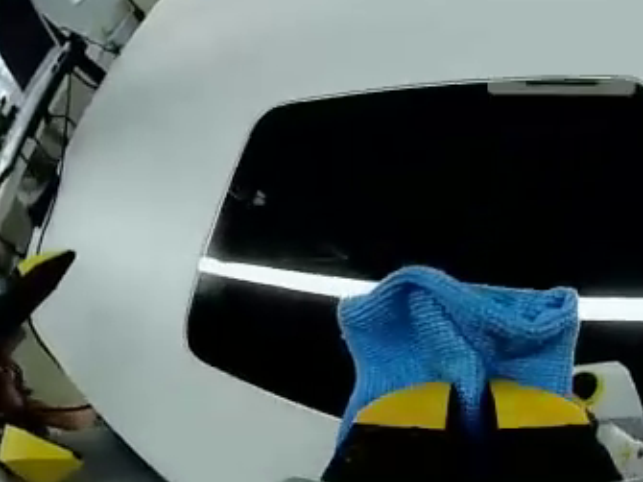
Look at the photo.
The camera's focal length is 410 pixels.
estimated 3D distance, the surface at column 123, row 22 to the surface at column 217, row 208: 4881 millimeters
cleaning cloth in frame: yes
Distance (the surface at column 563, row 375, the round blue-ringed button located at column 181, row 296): not in view
the surface at column 517, row 12 z-depth: 179 millimeters
